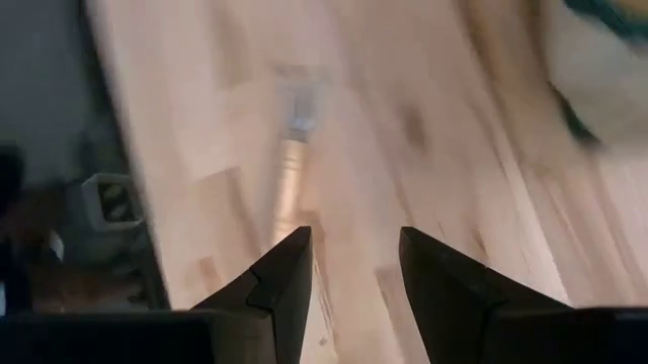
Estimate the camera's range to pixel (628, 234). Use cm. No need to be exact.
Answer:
About 24 cm.
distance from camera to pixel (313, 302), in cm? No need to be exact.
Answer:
About 27 cm.
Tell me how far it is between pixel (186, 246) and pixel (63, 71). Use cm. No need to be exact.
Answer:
About 22 cm.
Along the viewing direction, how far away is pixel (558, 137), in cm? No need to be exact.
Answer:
About 25 cm.
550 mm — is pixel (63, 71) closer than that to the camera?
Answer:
Yes.
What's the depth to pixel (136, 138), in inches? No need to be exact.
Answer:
About 12 in.
